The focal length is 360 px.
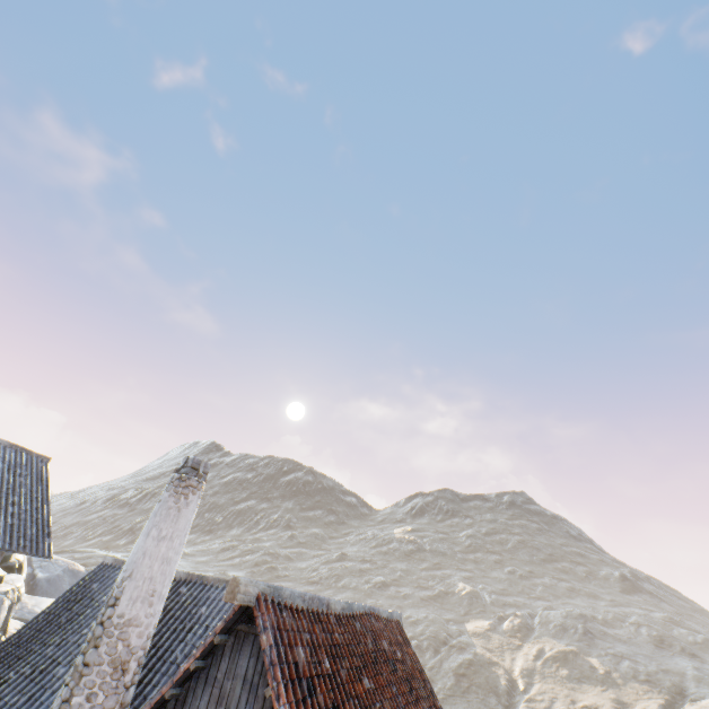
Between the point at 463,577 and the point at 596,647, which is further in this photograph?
the point at 463,577

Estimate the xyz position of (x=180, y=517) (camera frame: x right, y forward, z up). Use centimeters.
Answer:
(-347, 719, -329)

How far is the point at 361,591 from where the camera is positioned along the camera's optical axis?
180ft

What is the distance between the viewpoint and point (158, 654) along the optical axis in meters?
7.54

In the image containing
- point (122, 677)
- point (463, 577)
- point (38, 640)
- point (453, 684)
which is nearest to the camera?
point (122, 677)

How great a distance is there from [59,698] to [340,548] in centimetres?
8101

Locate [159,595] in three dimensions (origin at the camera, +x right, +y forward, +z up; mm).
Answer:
(-3531, 6549, -4410)

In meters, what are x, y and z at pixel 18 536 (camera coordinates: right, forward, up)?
(-9.88, 10.65, -5.43)

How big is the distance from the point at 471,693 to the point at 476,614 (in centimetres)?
1961

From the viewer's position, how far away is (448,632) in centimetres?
4365

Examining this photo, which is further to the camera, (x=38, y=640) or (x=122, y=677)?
(x=38, y=640)

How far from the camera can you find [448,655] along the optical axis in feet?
126

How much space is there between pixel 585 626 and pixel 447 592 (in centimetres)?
1837

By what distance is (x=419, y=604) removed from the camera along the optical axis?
169 feet

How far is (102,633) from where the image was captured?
5.97 m

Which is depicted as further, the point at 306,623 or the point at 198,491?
the point at 198,491

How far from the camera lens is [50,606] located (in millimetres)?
9436

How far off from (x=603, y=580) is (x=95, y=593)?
90.2m

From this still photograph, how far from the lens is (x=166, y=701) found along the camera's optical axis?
5306mm

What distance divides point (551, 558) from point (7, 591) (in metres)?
92.3

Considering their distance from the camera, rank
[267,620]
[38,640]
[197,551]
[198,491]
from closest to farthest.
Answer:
[267,620]
[198,491]
[38,640]
[197,551]

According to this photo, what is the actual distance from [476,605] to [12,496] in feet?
195

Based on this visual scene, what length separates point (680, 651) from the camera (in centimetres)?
4336
